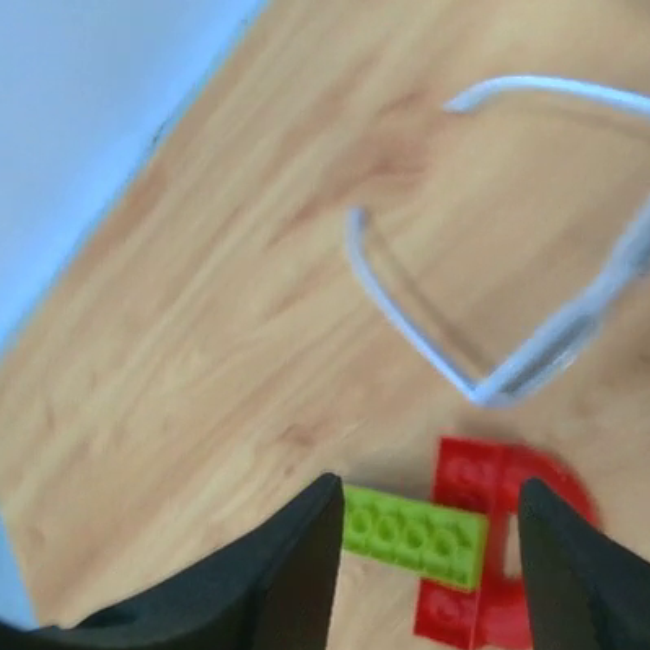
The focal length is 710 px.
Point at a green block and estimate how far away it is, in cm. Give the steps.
Position in the image: (419, 536)
Opposite edges: (404, 568), (419, 503)
Span in the image = √((419 - 404)² + (568 - 503)²) = 67 px
Real span ≈ 3.2 cm
Depth = focal length · real span / span in the image = 710 · 3.2 / 67 = 33.9 cm
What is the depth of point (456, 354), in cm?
35.6
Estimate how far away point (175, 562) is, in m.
0.45
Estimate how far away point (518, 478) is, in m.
0.32
